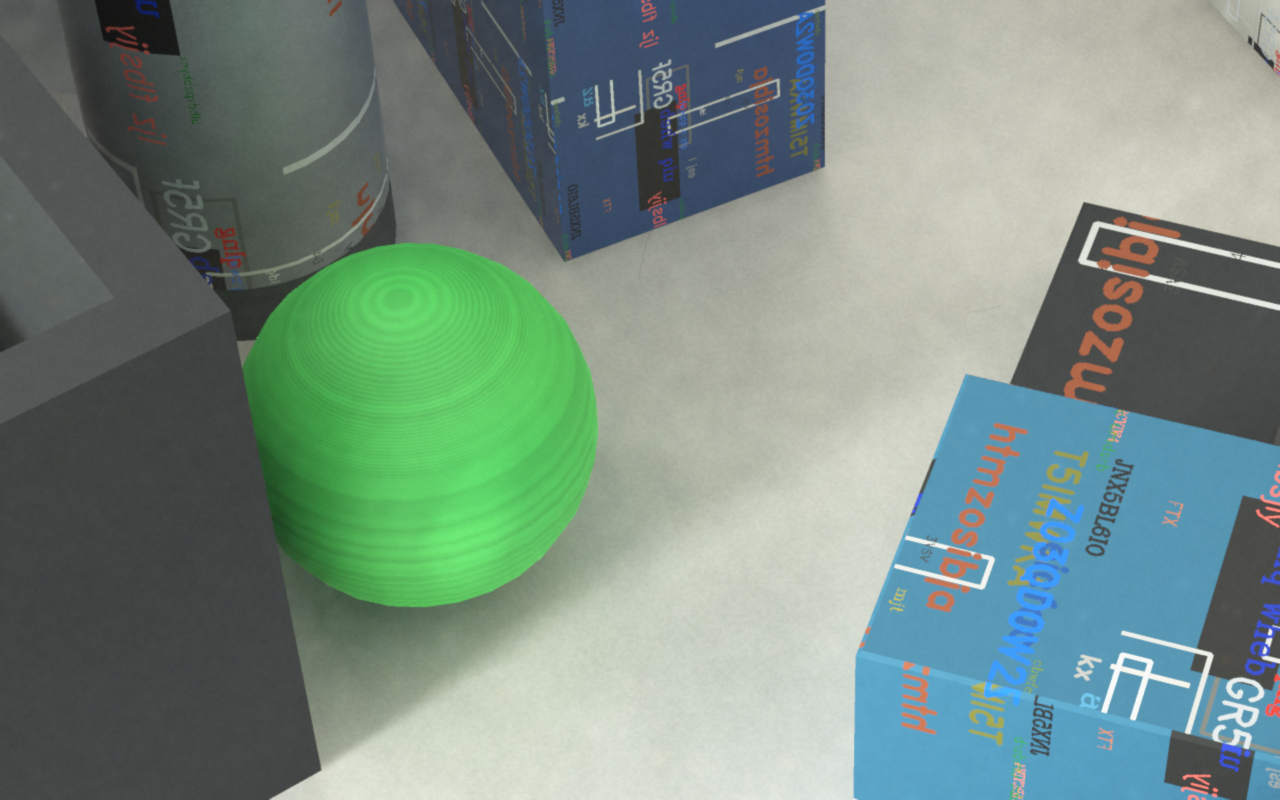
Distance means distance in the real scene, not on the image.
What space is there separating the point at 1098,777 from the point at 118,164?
0.237 meters

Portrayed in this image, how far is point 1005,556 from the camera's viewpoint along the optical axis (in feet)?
1.655

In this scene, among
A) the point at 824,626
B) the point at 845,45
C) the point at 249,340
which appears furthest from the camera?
the point at 845,45

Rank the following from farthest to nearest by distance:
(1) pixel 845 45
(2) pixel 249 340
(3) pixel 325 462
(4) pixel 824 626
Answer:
(1) pixel 845 45, (2) pixel 249 340, (4) pixel 824 626, (3) pixel 325 462

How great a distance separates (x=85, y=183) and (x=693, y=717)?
0.502ft

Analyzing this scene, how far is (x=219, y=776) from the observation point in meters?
0.555

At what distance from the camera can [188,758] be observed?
1.793ft

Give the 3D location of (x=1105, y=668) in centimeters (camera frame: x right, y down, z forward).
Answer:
(7.2, 4.1, 48.9)

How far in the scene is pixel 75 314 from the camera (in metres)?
0.514

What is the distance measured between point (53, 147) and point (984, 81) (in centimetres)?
24.7

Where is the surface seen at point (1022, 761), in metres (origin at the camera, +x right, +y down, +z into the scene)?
(0.060, 0.057, 0.498)

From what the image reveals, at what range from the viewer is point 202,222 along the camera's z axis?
0.619 meters

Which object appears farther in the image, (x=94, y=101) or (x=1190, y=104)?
(x=1190, y=104)

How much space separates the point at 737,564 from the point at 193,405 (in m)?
0.143

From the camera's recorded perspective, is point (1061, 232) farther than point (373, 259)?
Yes

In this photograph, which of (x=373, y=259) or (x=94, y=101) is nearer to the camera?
(x=373, y=259)

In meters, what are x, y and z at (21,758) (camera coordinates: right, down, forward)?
(-0.102, 0.059, 0.520)

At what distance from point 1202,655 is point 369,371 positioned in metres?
0.154

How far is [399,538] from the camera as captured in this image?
0.555 metres

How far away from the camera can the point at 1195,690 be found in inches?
19.10

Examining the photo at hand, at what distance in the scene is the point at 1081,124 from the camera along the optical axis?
0.677m

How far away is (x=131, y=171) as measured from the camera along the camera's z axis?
0.616 metres

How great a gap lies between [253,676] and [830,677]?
0.108 metres
